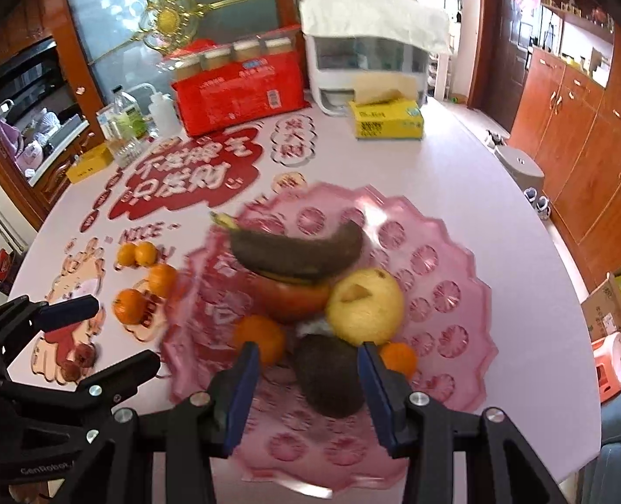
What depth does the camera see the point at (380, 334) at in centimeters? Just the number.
19.2
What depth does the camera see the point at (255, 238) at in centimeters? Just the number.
19.2
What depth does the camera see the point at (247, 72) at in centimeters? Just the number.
46.7
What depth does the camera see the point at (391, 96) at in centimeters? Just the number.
42.6
